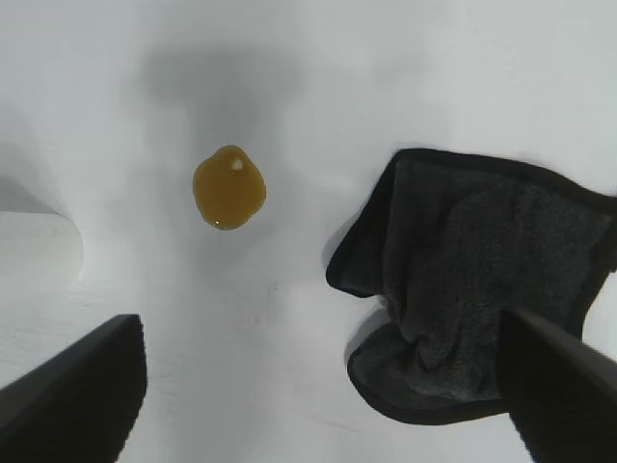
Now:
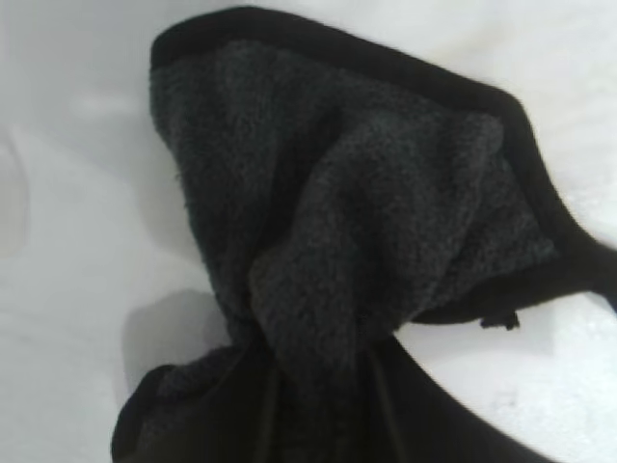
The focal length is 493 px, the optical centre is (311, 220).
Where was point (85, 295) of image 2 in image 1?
[92, 274]
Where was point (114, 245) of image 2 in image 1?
[99, 250]
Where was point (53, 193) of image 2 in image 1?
[75, 234]
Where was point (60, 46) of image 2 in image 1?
[70, 175]
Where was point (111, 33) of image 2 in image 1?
[86, 165]
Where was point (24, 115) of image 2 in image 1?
[61, 205]
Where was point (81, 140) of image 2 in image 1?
[82, 209]
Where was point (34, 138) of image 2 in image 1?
[66, 213]
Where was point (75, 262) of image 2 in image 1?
[87, 261]
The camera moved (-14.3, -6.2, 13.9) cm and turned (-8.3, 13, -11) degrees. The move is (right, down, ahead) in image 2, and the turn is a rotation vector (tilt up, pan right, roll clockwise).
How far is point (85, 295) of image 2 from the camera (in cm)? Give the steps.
In image 1: (92, 274)
Lens distortion: small
Corrected for the turn = (92, 274) rotated by (8.3, -13, 11) degrees = (-60, 144)
Shift in y = 144 − 295 = -151 px
Pixels from centre = 144 − 220 = -76 px
Depth = (focal length × move down − pixels from centre × move ahead) / shift = (493 × (-6.2) − (-76) × 13.9) / (-151) = (-3056.6 − (-1056.4)) / (-151) = -2000.2 / (-151) = 13.2 cm
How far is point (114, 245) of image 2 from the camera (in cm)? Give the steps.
In image 1: (99, 250)
Lens distortion: small
Corrected for the turn = (99, 250) rotated by (8.3, -13, 11) degrees = (-48, 119)
Shift in x = -48 − 114 = -162 px
Pixels from centre = -48 − 311 = -359 px
Depth = (focal length × move right − pixels from centre × move ahead) / shift = (493 × (-14.3) − (-359) × 13.9) / (-162) = (-7049.9 − (-4990.1)) / (-162) = -2059.8 / (-162) = 12.7 cm
